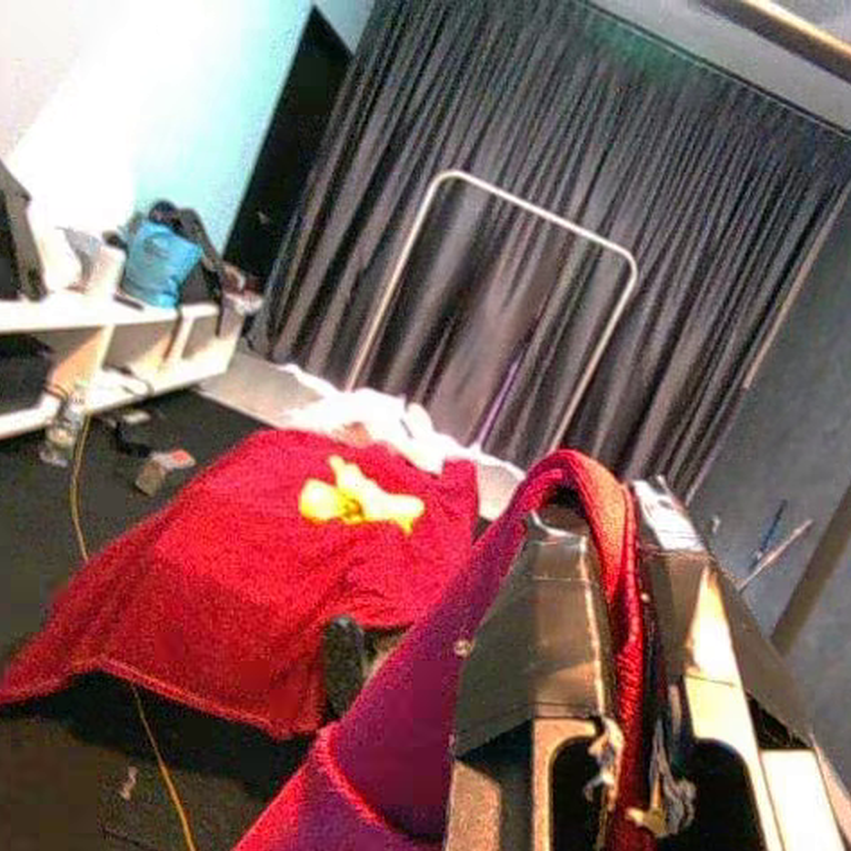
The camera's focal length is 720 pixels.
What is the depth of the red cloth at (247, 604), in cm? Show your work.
Real size: about 40.8 cm
Edges: (154, 517), (321, 673)
Size in pixels = sqrt((321 - 154)^2 + (673 - 517)^2) = 229 px
Depth = focal length * real size / size in pixels = 720 * 40.8 / 229 = 128.3 cm
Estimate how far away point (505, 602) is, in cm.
7.6
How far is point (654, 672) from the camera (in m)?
0.07
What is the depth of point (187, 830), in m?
1.17
